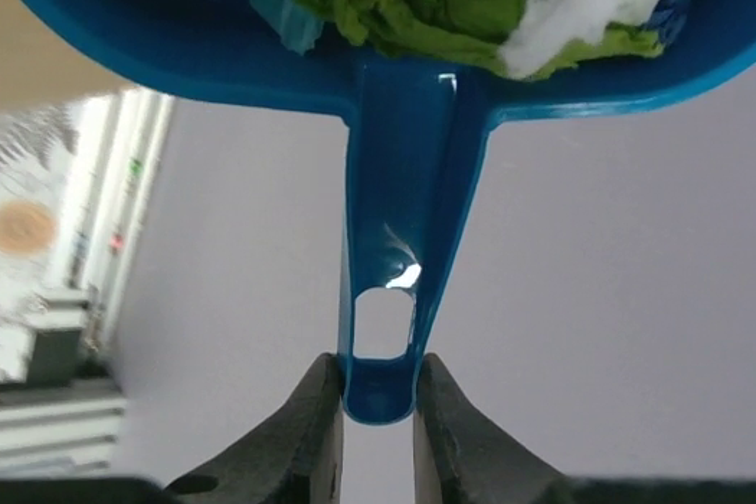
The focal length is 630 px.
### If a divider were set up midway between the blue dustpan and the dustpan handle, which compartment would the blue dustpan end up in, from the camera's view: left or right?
left

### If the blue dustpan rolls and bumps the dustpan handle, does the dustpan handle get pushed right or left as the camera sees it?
right

